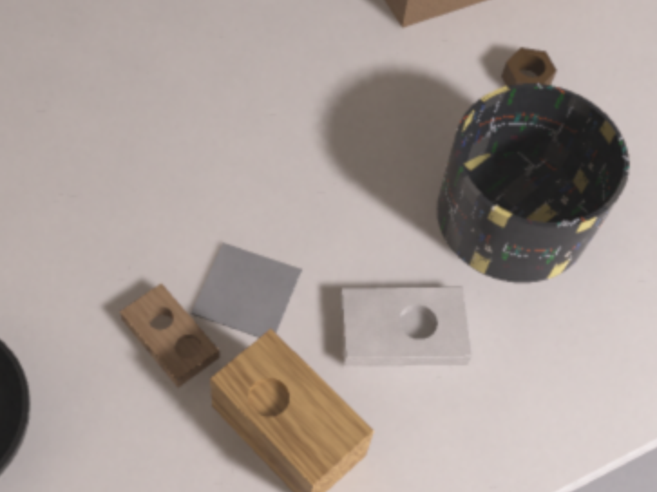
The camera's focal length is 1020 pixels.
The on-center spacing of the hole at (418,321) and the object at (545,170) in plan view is 138 millimetres.
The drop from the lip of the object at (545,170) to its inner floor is 83 millimetres.
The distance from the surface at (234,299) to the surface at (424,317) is 149 millimetres.
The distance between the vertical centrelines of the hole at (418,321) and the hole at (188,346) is 177 millimetres.
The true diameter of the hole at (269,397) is 29 millimetres.
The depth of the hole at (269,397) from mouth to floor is 9 millimetres.
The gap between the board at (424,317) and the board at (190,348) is 95 millimetres.
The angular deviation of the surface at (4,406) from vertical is 53 degrees.
